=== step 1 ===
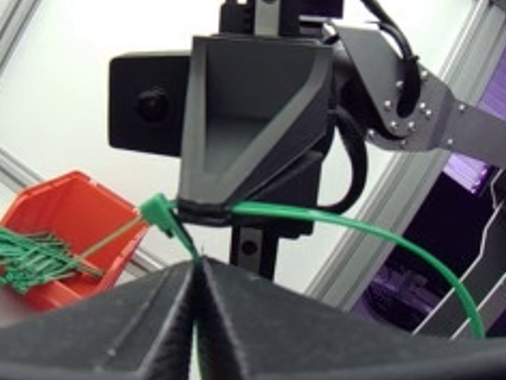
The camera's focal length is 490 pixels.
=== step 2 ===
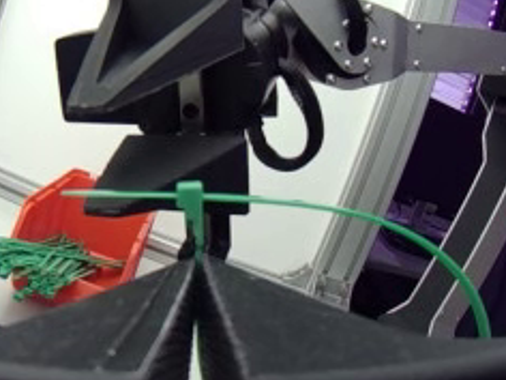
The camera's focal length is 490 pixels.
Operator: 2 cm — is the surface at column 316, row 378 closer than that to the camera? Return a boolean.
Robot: False
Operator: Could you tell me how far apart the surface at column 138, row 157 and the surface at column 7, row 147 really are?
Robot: Approximately 74.1 cm
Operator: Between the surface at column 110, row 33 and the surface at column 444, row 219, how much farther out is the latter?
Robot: Approximately 181.2 cm
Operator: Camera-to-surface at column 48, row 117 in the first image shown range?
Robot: Approximately 80.6 cm
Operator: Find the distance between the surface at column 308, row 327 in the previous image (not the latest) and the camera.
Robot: Approximately 6.0 cm
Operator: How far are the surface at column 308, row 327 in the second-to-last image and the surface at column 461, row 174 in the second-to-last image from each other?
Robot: Approximately 248.4 cm
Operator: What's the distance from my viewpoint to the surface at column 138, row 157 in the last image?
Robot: Approximately 18.4 cm
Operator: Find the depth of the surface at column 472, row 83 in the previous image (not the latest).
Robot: Approximately 73.4 cm
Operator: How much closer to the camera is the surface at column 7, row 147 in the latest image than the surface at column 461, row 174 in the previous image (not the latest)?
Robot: 150.4 cm
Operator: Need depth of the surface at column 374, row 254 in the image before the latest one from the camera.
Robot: Approximately 77.8 cm
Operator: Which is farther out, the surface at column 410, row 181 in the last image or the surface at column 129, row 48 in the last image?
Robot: The surface at column 410, row 181 in the last image
